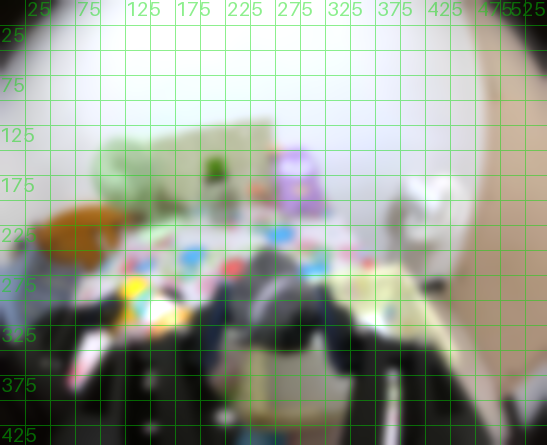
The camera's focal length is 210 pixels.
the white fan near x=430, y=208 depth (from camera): 55.3 centimetres
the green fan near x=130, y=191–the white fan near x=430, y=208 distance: 90.8 centimetres
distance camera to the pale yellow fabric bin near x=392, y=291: 24.0 centimetres
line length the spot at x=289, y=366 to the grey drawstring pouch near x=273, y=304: 19.2 centimetres
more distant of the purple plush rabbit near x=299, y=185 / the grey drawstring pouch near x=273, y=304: the purple plush rabbit
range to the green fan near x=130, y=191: 45.5 centimetres
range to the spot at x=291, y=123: 60.4 centimetres
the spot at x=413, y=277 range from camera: 99.0 centimetres
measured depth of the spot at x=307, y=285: 9.8 centimetres
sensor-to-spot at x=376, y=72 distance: 49.8 centimetres
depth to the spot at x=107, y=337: 26.6 centimetres
